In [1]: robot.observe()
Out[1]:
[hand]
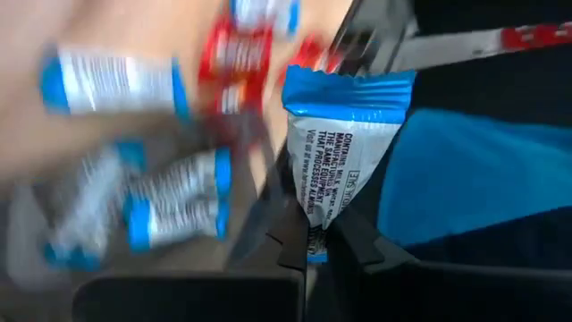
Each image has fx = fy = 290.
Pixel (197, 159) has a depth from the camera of 10 in.
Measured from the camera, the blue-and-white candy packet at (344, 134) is 3 in away.
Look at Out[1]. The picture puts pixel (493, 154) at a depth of 22 in.
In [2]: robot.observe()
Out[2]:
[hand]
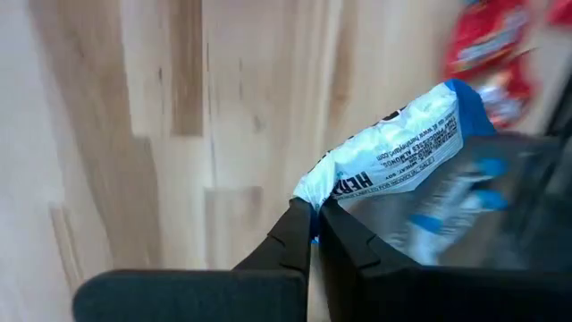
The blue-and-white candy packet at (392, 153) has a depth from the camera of 4 in.
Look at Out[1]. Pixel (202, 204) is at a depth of 10 in.
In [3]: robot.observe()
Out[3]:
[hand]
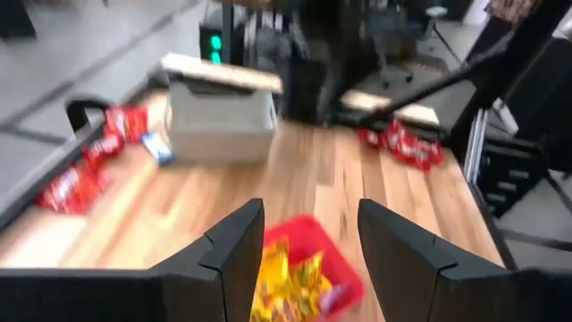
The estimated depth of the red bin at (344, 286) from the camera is 14 in.
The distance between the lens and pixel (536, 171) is 27 in.
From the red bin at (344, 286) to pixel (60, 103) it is 92 in.
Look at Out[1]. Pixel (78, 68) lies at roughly 7 in from the camera.
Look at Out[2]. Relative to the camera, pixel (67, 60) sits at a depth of 6 in.
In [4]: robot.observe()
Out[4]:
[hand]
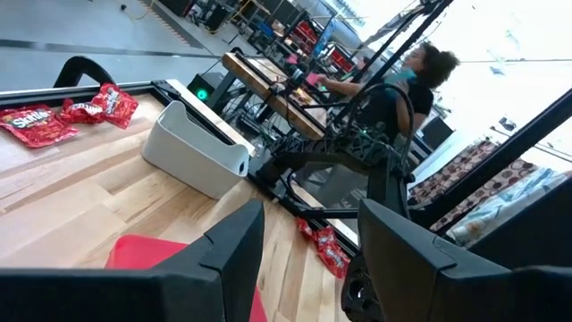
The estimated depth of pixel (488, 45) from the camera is 159 in.
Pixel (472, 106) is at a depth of 173 in.
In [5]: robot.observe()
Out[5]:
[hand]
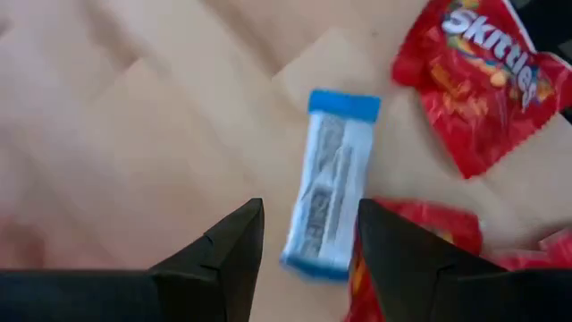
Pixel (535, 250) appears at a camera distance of 5 in.
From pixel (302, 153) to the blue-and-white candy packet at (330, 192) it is 1 in.
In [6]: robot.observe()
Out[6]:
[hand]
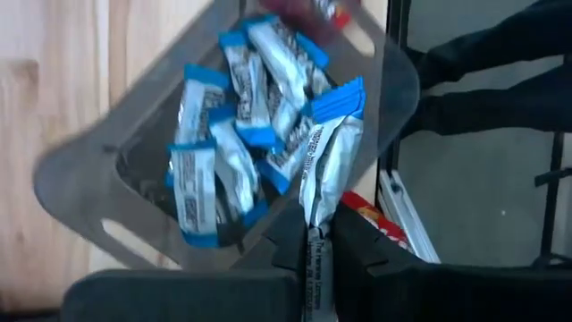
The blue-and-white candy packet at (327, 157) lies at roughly 3 in from the camera.
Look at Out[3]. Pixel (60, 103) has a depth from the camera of 77 in.
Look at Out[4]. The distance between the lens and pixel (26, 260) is 12 in.
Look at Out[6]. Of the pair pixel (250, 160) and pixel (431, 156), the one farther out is pixel (431, 156).
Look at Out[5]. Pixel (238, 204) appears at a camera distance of 6 in.
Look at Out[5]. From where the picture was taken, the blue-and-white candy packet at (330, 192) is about 5 in away.
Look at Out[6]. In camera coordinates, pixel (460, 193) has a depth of 52 in.
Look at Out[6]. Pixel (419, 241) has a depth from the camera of 9 in.
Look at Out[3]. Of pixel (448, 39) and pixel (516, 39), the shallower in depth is pixel (516, 39).
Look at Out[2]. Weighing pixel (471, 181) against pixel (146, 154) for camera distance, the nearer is pixel (146, 154).
